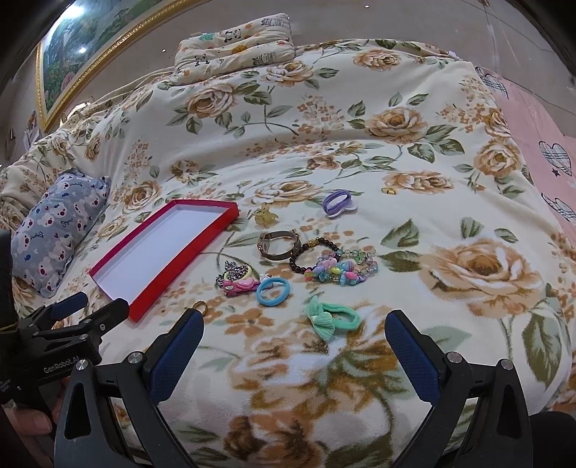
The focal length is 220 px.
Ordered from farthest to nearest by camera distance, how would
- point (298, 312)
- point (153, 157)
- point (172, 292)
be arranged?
point (153, 157) → point (172, 292) → point (298, 312)

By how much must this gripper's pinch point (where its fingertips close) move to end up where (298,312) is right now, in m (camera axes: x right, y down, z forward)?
(0.005, 0.028, 0.083)

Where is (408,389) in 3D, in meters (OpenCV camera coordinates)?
(0.089, 0.110, 0.127)

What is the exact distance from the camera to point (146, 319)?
0.792 feet

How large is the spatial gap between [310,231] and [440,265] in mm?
188

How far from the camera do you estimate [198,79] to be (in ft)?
1.811

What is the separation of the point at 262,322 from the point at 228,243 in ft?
0.593

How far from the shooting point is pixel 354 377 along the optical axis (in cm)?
14.6

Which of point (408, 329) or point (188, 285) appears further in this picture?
point (188, 285)

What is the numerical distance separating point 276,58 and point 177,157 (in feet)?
1.496

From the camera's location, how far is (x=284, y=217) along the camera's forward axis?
36.9 cm

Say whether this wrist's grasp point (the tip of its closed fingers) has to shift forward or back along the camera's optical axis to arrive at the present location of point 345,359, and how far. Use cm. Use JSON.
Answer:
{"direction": "forward", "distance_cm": 2.9}

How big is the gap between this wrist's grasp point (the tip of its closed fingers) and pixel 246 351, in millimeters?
87

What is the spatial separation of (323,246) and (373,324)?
0.143 m

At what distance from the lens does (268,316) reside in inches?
8.34

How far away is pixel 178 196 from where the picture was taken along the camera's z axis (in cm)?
59.0

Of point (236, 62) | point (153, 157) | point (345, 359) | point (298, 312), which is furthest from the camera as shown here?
point (153, 157)

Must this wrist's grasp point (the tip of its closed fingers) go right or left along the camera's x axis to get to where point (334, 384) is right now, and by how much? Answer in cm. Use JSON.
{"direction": "right", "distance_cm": 3.1}

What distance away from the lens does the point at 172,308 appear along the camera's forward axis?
251mm

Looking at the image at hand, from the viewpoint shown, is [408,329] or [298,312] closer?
[408,329]

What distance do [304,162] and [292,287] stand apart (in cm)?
39.5

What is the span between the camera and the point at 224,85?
54.1cm

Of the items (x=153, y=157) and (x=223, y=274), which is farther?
(x=153, y=157)

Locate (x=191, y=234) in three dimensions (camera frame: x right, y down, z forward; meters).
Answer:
(-0.195, -0.025, 0.398)

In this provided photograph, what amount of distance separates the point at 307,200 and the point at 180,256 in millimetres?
238

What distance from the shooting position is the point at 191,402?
143 mm

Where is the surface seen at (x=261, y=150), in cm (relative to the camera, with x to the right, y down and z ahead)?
(-9.2, -29.0, 61.9)
